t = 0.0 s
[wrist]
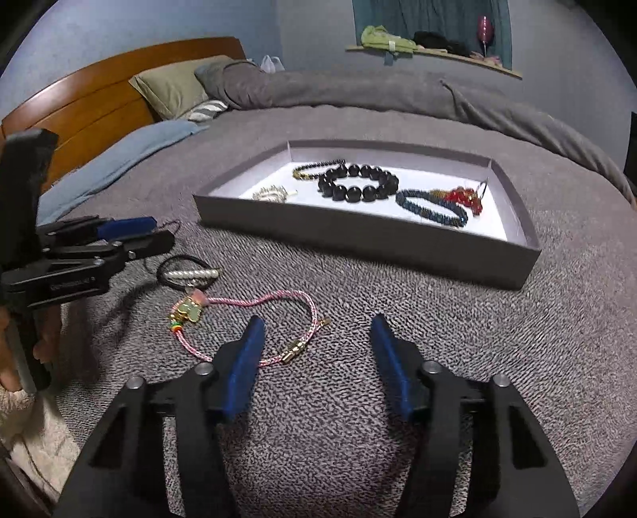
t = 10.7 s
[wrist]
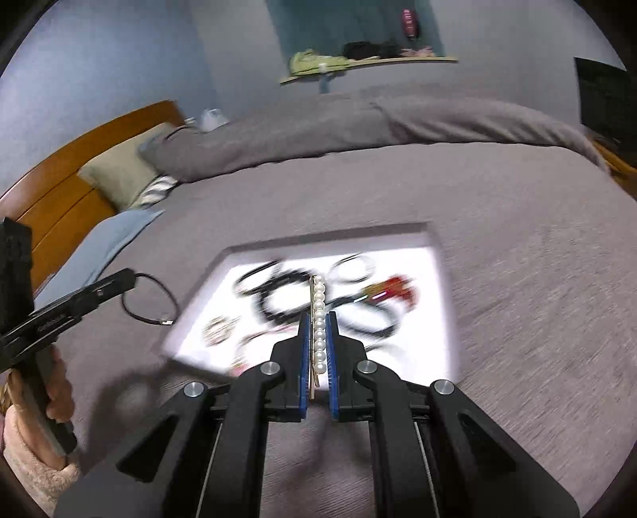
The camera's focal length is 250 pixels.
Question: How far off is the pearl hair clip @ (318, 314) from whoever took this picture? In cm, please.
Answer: 12.4 cm.

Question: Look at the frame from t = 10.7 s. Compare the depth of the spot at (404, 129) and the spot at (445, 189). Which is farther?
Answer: The spot at (404, 129).

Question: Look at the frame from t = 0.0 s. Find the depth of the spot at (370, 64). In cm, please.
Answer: 162.4 cm.

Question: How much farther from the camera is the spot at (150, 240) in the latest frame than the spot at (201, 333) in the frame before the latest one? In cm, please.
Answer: 45.7 cm.

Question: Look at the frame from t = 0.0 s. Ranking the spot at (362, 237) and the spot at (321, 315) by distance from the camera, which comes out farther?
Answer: The spot at (362, 237).

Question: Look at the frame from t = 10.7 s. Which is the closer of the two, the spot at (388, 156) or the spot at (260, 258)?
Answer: The spot at (260, 258).

